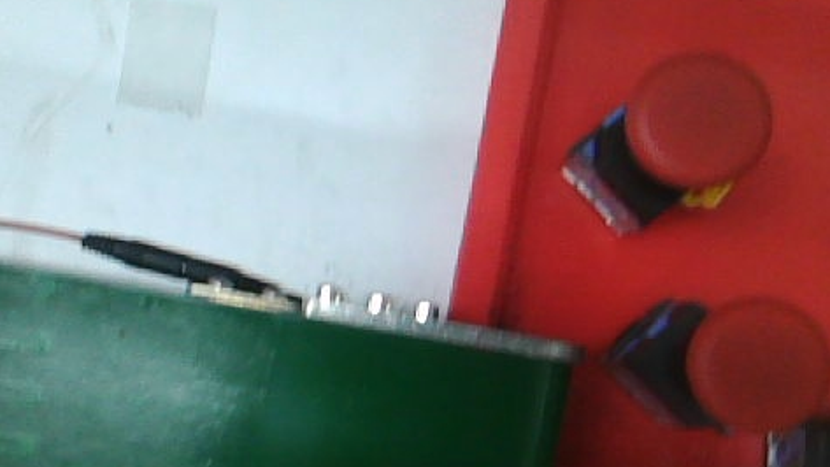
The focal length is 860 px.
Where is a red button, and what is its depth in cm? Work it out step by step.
Position in the image: (699, 111)
Edges: (627, 122), (771, 122)
Span in pixels = 771 - 627 = 144 px
Real span ≈ 3.7 cm
Depth = focal length * real span / span in pixels = 860 * 3.7 / 144 = 22.1 cm
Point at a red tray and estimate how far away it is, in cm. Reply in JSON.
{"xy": [804, 230], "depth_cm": 30.9}
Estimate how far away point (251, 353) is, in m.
0.24
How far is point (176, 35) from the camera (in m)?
0.31
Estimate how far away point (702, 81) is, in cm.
23.4
